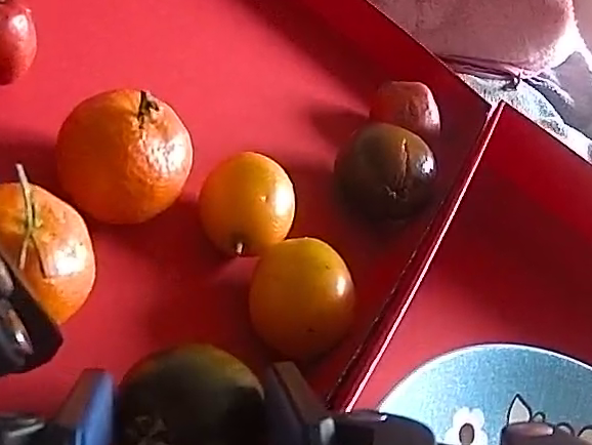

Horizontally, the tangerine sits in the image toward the left.
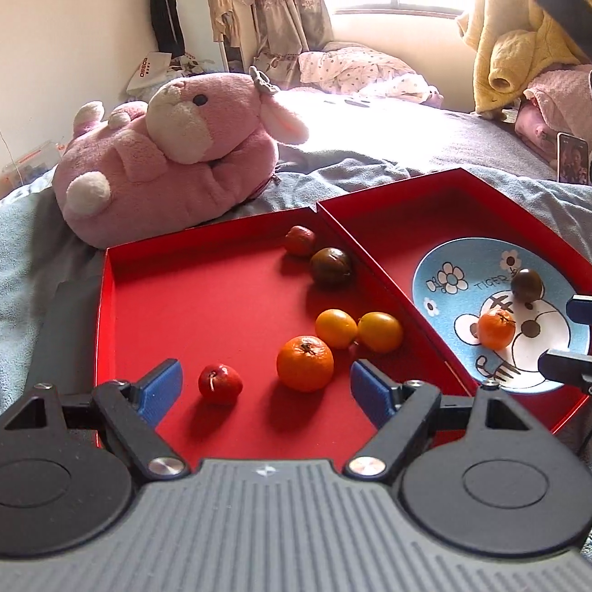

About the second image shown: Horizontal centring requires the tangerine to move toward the left.
